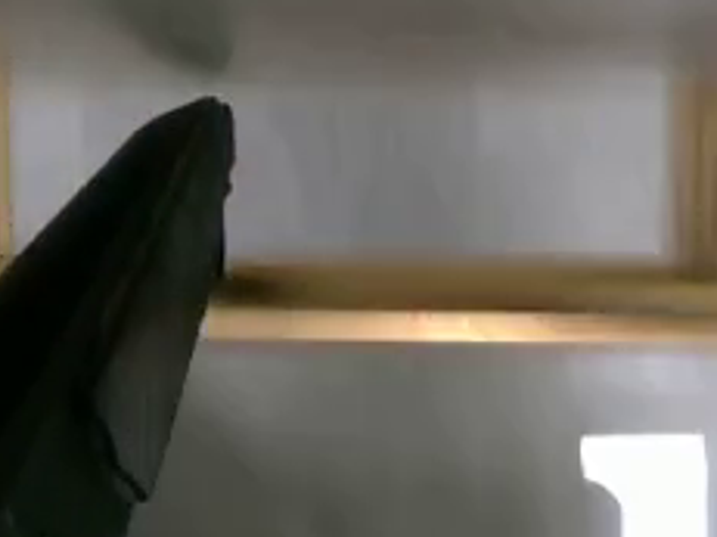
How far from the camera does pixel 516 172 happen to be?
0.547 meters

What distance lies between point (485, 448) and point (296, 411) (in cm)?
10.7

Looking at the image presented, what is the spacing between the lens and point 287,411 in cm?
59.1

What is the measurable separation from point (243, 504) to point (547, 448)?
6.85 inches

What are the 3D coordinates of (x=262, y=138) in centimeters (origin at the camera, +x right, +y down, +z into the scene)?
(-5.0, -7.2, 56.8)

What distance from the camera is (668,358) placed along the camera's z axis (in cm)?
54.3

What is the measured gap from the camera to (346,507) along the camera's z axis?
596 mm

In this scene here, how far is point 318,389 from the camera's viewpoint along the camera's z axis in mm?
585

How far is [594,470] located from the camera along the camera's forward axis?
562mm

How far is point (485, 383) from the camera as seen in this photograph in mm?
567

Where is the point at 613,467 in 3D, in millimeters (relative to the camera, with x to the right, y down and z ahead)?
(142, 110, 559)

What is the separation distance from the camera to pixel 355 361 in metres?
0.578

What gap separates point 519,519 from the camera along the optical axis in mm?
578

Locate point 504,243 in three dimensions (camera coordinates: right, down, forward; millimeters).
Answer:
(81, -14, 553)
